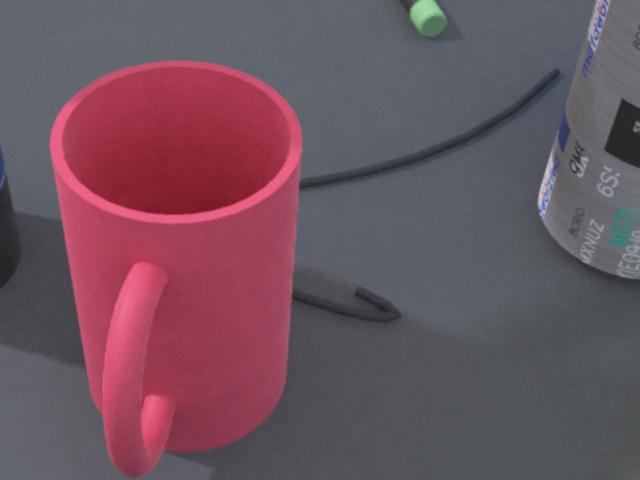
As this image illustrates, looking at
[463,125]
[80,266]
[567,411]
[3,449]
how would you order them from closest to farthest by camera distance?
[80,266] < [3,449] < [567,411] < [463,125]

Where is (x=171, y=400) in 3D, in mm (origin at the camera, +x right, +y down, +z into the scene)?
(-46, 49, 315)

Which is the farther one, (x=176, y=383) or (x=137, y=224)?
(x=176, y=383)

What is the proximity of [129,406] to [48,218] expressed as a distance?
6.50 inches

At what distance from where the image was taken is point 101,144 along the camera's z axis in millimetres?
310

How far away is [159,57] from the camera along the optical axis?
0.484 meters

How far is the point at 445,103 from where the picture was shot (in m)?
0.473

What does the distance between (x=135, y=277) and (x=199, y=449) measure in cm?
9.3

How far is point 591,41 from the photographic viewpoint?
0.359 m

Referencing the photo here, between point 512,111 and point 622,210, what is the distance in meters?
0.107

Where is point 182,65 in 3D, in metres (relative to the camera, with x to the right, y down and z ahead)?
(-0.041, -0.052, 0.306)

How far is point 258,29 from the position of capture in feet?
1.656

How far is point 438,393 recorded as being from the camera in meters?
0.359

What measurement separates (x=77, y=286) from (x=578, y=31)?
0.322m

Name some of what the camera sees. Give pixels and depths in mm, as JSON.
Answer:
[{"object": "mug", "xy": [189, 261], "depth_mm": 271}]

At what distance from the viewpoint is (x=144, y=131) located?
0.319 meters

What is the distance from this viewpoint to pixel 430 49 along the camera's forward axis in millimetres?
502
